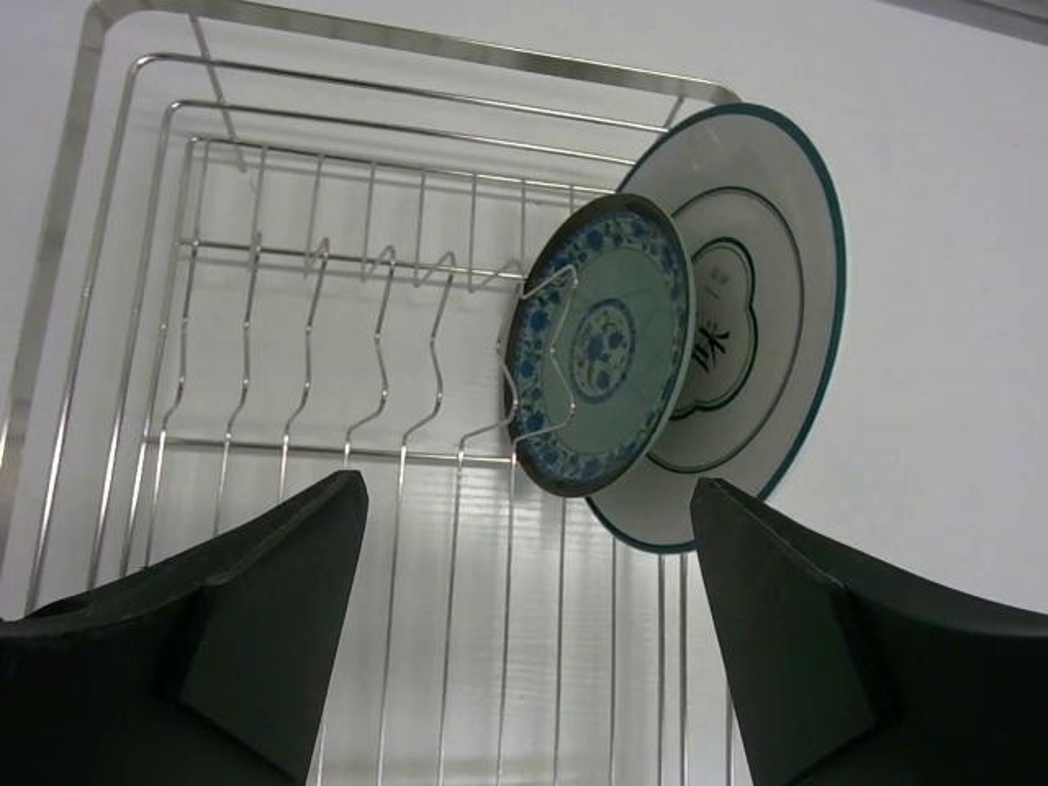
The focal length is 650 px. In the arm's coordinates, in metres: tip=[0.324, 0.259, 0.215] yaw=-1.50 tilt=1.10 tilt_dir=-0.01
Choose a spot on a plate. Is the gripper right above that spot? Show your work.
Plate: pixel (598, 344)
Where the gripper would land: (468, 532)
Error right in the picture ~ 0.059 m
Error up in the picture ~ 0.088 m
Picture right, in the arm's axes = (cos(yaw), sin(yaw)) = (cos(-1.50), sin(-1.50)) = (0.071, -0.997)
Picture up, in the arm's axes = (-sin(yaw), cos(yaw)) = (0.997, 0.071)
Move = error right * picture right + error up * picture up = 0.059 * (0.071, -0.997) + 0.088 * (0.997, 0.071) = (0.092, -0.053) m
Goal = tip + move = (0.324, 0.259) + (0.092, -0.053) = (0.416, 0.206) m
Distance to move = sqrt(0.092**2 + (-0.053)**2) = 0.106 m
Lined up (within 0.02 m)? 0.106 >= 0.02, so no
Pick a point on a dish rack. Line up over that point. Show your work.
Dish rack: pixel (303, 205)
Where the gripper would land: (468, 532)
Error right in the picture ~ -0.101 m
Error up in the picture ~ 0.192 m
Picture right, in the arm's axes = (cos(yaw), sin(yaw)) = (cos(-1.50), sin(-1.50)) = (0.071, -0.997)
Picture up, in the arm's axes = (-sin(yaw), cos(yaw)) = (0.997, 0.071)
Move = error right * picture right + error up * picture up = -0.101 * (0.071, -0.997) + 0.192 * (0.997, 0.071) = (0.184, 0.114) m
Goal = tip + move = (0.324, 0.259) + (0.184, 0.114) = (0.508, 0.373) m
Distance to move = sqrt(0.184**2 + 0.114**2) = 0.216 m
Lined up to begin with (within 0.02 m)? 0.216 >= 0.02, so no
